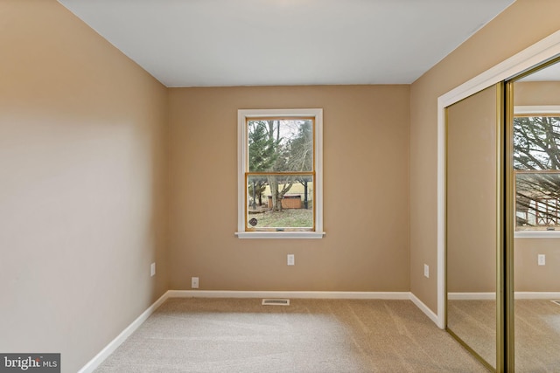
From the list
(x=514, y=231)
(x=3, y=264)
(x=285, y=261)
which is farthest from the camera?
(x=285, y=261)

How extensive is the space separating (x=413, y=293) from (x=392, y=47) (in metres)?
2.64

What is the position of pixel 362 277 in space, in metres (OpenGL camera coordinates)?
(0.98, -1.08, -3.49)

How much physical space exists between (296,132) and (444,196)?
1.73 meters

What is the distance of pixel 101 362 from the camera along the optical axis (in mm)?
2238

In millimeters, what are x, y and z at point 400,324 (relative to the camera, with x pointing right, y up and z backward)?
(1156, -1328, -2834)

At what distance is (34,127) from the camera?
1667mm

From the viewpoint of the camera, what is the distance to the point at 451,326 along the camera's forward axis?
2645 mm

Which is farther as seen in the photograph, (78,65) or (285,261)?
(285,261)

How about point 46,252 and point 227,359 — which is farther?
point 227,359

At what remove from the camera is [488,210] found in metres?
2.16

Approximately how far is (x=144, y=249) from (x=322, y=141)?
88.6 inches

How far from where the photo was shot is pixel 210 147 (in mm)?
3523

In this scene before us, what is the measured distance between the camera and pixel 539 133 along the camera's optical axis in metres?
1.74

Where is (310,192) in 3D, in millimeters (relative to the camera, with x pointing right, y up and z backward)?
(364, -74, -3561)

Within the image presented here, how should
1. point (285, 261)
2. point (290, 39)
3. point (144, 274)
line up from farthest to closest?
point (285, 261), point (144, 274), point (290, 39)

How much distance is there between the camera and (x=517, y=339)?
1930 mm

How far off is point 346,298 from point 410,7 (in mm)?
2932

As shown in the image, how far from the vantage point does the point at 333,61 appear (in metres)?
2.80

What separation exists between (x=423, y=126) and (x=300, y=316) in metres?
2.37

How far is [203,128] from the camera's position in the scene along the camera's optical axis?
139 inches

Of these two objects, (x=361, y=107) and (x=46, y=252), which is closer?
(x=46, y=252)

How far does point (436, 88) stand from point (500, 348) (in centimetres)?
224
